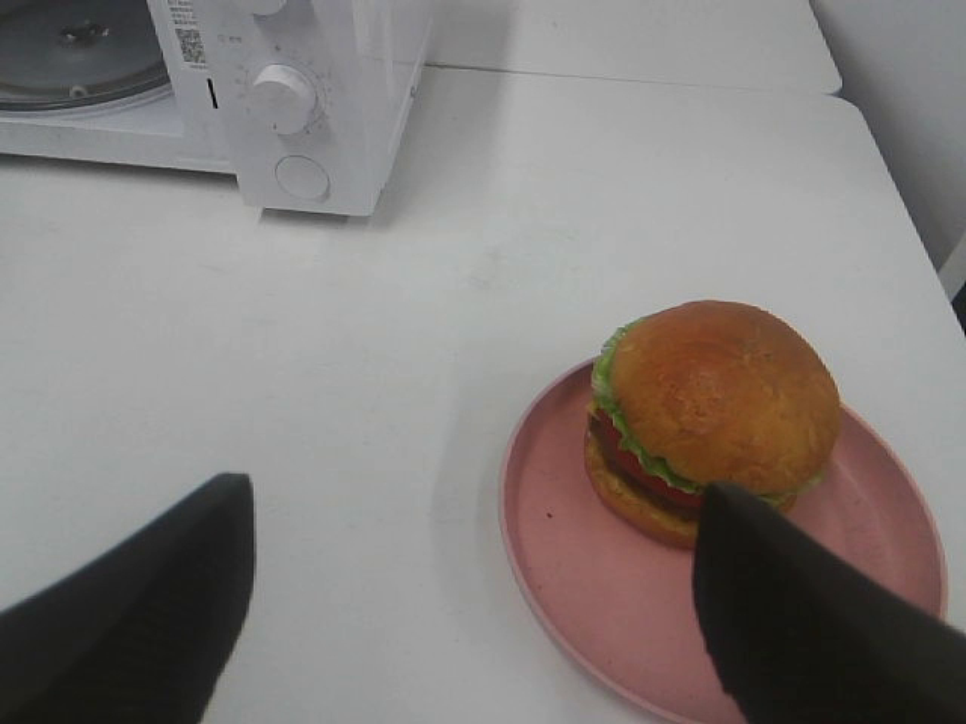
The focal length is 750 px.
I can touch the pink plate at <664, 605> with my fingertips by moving 88mm right, 172mm down and 181mm forward.
